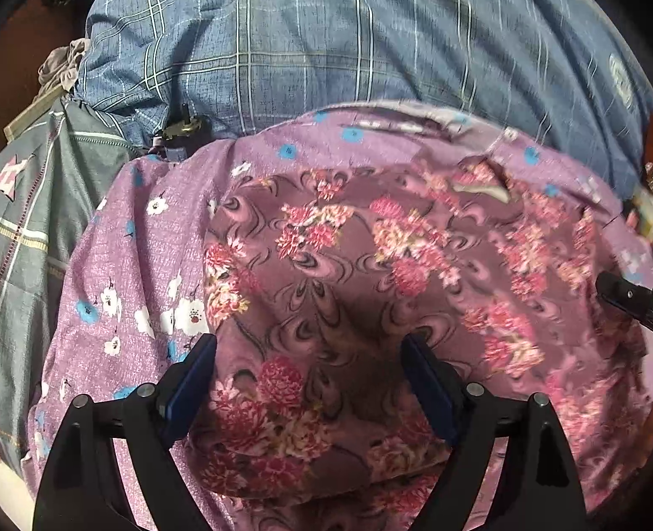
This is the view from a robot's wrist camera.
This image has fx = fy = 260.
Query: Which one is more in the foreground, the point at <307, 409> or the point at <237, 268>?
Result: point at <307, 409>
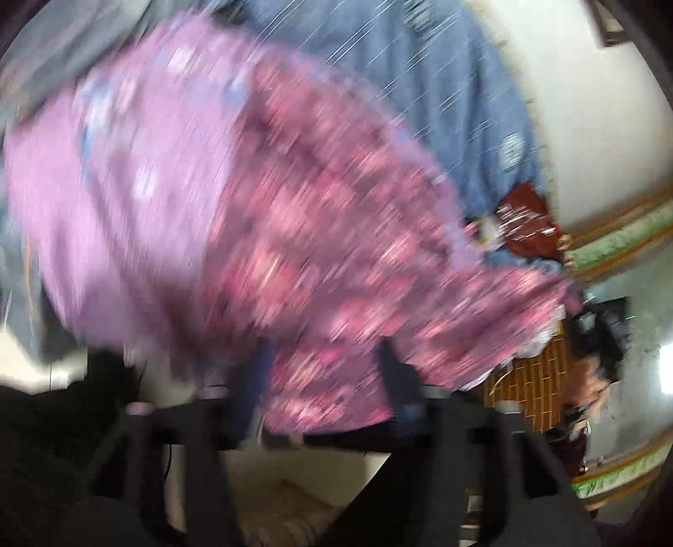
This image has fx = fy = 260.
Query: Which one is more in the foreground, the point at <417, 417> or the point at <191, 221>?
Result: point at <417, 417>
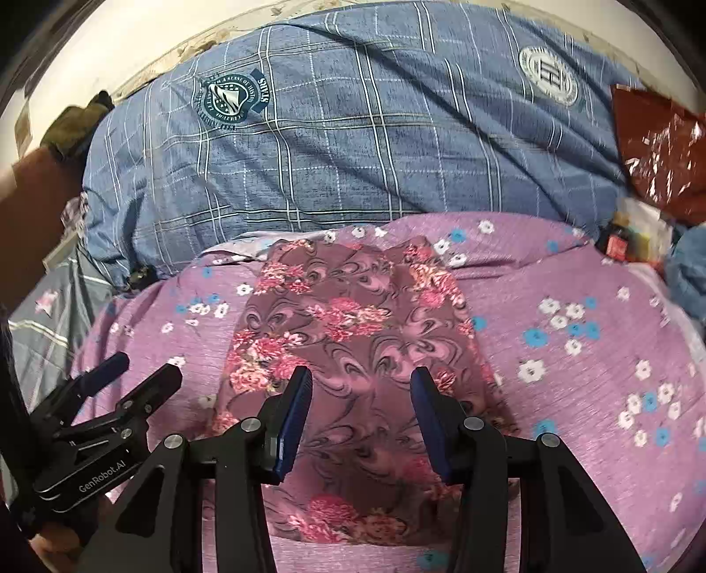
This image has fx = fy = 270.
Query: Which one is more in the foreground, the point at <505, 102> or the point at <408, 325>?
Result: point at <408, 325>
